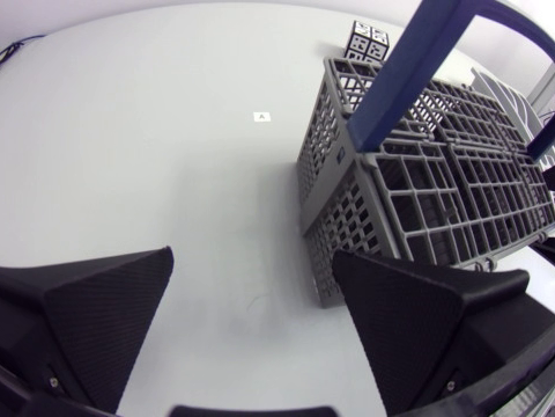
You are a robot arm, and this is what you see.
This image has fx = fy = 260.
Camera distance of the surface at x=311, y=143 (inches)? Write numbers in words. Eight inches.
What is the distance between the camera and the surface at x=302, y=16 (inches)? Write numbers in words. Seventeen inches.
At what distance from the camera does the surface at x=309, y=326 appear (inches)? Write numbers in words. Eight inches.
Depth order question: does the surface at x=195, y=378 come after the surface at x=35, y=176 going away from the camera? Nope.
